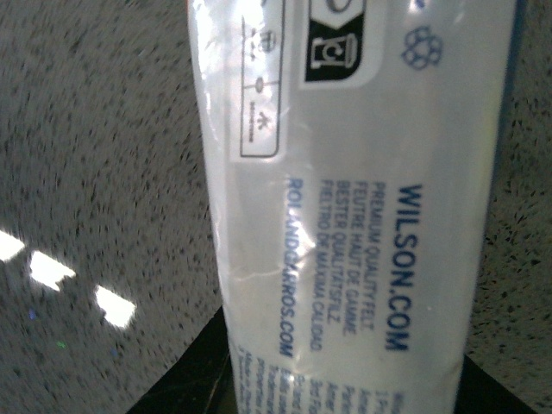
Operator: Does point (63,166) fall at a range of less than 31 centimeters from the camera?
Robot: Yes.
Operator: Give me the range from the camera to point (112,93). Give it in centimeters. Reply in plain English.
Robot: The scene depth at point (112,93) is 15.0 centimeters.
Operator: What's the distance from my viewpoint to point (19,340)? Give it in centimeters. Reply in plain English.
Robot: Seen from the camera, point (19,340) lies at a depth of 16.1 centimeters.
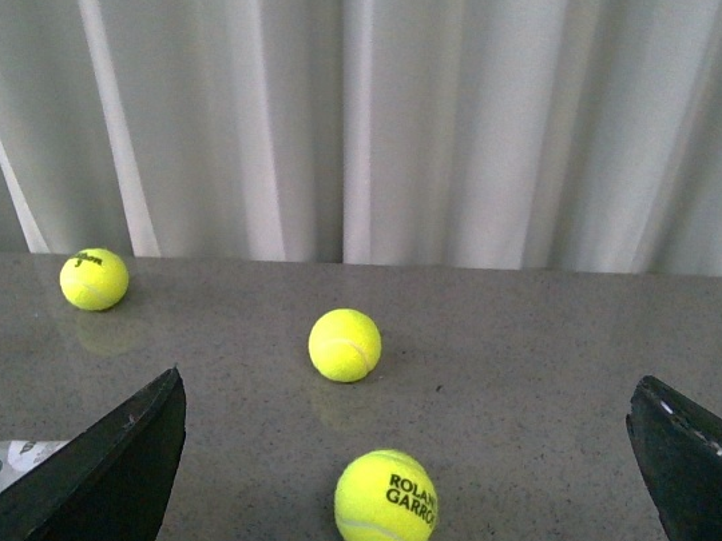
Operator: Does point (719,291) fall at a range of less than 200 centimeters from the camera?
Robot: Yes.
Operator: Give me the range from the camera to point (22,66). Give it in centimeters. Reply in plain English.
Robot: The scene depth at point (22,66) is 59.2 centimeters.
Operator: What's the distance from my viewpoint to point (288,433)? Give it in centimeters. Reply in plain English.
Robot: Seen from the camera, point (288,433) lies at a depth of 44.9 centimeters.
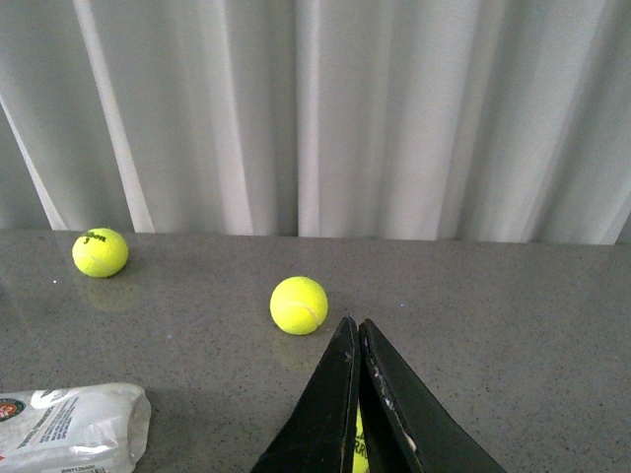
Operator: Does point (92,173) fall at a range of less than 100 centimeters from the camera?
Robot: Yes.
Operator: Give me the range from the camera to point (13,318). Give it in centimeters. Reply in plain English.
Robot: The scene depth at point (13,318) is 49.1 centimeters.
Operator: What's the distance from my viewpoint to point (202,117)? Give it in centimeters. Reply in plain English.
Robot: Seen from the camera, point (202,117) lies at a depth of 58.2 centimeters.
